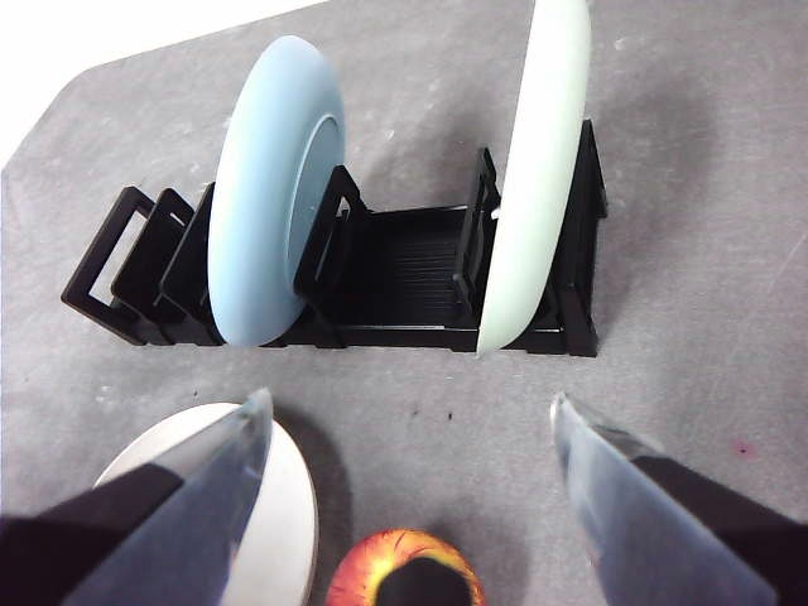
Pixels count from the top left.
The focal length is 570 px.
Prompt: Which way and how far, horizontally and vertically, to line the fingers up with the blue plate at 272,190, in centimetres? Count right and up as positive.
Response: -7.2, +2.0

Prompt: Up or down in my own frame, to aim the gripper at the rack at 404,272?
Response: down

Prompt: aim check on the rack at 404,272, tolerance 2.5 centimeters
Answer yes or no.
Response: No

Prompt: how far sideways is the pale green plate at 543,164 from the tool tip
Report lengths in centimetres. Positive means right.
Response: +5.0

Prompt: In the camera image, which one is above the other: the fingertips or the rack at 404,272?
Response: The rack at 404,272

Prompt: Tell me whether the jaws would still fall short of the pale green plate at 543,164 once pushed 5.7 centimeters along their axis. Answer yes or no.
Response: Yes

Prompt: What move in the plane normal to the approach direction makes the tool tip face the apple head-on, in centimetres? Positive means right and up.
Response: -0.4, -13.4

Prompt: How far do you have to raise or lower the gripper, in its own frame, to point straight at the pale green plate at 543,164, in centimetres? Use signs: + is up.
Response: +4.2

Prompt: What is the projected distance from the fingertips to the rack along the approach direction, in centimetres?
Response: 29.2

